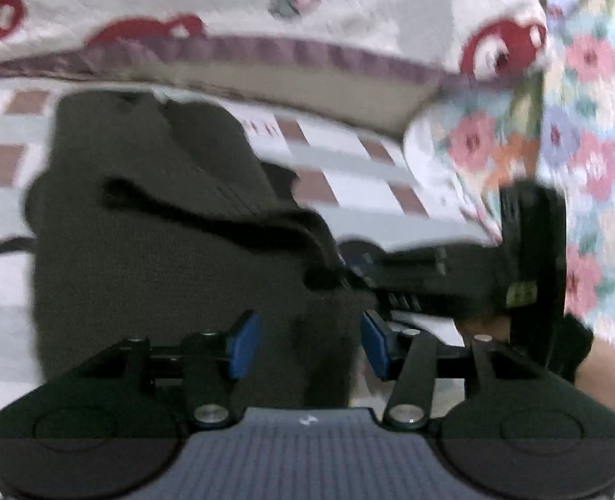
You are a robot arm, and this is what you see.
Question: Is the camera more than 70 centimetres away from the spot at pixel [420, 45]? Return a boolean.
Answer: False

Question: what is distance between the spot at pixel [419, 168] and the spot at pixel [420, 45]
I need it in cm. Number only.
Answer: 28.0

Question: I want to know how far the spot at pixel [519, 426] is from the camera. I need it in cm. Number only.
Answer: 5.0

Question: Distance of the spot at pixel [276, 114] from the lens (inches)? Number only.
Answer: 22.3

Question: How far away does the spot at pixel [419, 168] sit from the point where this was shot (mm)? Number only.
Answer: 701

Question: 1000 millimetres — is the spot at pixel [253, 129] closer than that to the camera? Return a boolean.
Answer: True

